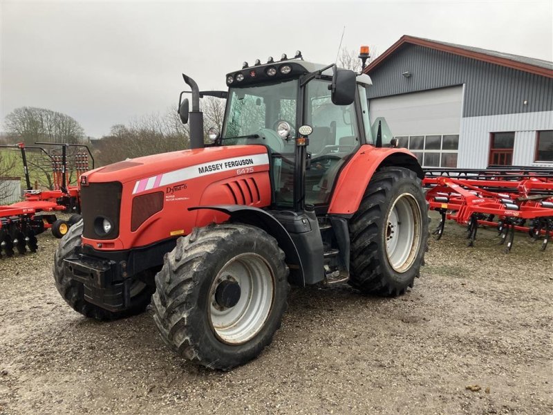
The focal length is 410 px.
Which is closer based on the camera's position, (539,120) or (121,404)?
(121,404)

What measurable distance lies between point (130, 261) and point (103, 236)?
0.27 m

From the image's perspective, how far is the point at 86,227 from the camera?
312 centimetres

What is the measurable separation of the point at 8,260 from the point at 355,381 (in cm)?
598

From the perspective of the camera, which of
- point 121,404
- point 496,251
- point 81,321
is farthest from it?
point 496,251

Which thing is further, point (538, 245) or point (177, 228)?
point (538, 245)

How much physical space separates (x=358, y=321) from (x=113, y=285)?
2195 millimetres

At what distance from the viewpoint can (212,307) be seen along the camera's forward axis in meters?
3.00

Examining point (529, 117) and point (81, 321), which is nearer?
point (81, 321)

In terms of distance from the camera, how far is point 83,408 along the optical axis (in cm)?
254

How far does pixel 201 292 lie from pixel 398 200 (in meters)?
2.78

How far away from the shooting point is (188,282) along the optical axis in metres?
2.62

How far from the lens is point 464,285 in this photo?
4.95 meters

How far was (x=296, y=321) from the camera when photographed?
3.78 meters

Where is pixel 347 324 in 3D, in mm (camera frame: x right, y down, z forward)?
(656, 1078, 3752)

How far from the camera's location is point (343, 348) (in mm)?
3271

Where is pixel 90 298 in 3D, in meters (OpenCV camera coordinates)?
(-1.38, 0.67, 3.01)

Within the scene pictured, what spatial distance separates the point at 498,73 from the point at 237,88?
467 inches

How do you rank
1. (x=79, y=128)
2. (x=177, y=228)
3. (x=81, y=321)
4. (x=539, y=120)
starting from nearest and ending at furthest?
(x=177, y=228)
(x=81, y=321)
(x=539, y=120)
(x=79, y=128)

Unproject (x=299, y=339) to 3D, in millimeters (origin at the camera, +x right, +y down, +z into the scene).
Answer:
(195, 1116, 3418)

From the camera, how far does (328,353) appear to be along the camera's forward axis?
3.19 meters

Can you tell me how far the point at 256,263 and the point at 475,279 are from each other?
11.3ft

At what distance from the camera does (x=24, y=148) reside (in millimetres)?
8773
